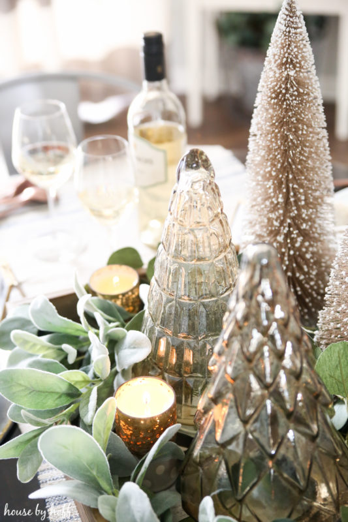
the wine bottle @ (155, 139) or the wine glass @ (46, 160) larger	The wine bottle
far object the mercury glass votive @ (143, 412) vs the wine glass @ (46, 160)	The wine glass
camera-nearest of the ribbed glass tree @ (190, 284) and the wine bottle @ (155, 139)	The ribbed glass tree
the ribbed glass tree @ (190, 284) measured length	0.242 meters
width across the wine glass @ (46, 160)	0.087 meters
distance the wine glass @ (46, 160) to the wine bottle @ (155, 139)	0.183 meters
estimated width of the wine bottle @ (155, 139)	0.073 meters
